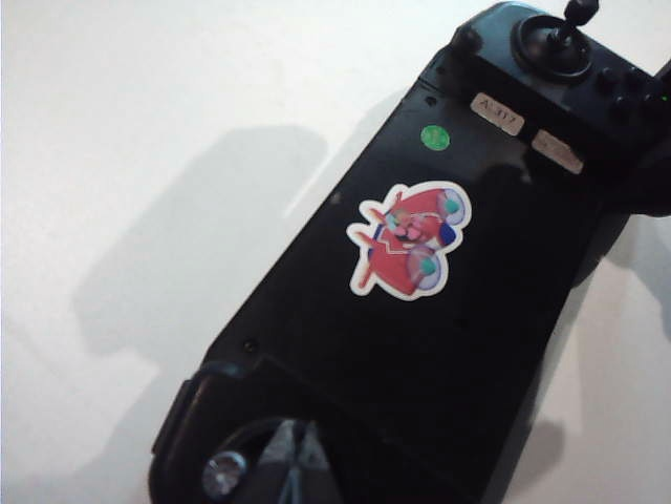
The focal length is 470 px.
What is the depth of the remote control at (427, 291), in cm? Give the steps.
Real size ≈ 8.0 cm
Endpoints: (319, 208), (535, 375)
Apparent size = √((535 - 319)² + (375 - 208)²) = 273 px
Depth = focal length × real size / apparent size = 470 × 8.0 / 273 = 13.8 cm
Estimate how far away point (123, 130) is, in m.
0.165
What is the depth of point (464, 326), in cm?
13.8
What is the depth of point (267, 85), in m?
0.186
